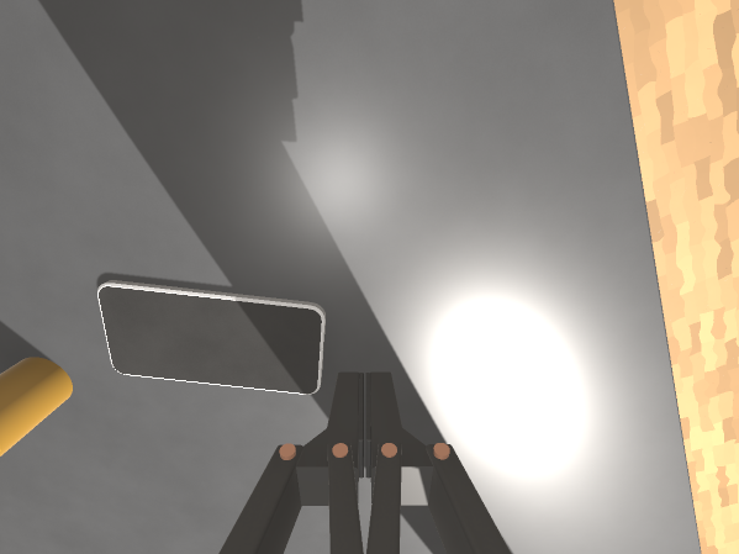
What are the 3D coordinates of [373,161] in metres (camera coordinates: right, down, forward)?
(0.002, -0.069, 0.227)

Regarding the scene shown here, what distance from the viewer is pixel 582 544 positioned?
0.35 meters

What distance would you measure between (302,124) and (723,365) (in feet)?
5.53

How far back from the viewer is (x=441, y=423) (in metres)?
0.30

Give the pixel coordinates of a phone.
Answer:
[214, 337]

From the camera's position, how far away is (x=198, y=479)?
0.33 metres

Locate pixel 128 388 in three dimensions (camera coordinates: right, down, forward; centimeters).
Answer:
(-19.2, 8.9, 29.4)

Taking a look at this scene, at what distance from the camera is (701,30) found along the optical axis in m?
0.94

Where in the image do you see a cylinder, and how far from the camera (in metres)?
[0, 411], 0.242 metres

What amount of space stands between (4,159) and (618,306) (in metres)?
0.41

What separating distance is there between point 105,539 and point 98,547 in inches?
0.65

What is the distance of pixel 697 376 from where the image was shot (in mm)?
1299

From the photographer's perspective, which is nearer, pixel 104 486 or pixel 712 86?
pixel 104 486

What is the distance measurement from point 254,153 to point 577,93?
0.19m

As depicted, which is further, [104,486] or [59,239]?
[104,486]

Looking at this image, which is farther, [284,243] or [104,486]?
[104,486]

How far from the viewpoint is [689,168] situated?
1057 mm

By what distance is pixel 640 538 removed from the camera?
0.34m

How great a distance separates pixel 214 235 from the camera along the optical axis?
0.809 ft
